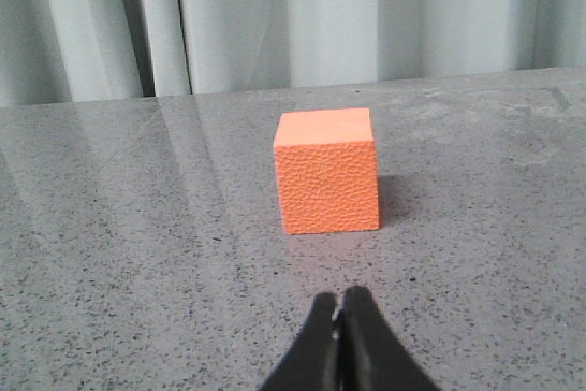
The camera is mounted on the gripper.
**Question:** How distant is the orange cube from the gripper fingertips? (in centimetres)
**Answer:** about 19.3 cm

